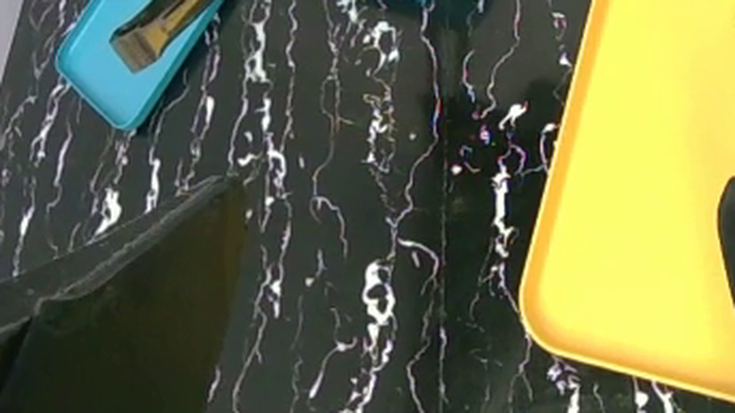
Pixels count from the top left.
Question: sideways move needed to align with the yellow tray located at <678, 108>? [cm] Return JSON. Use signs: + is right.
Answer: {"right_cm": 11.5}

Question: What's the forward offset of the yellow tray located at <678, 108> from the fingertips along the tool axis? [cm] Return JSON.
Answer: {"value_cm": 23.1}

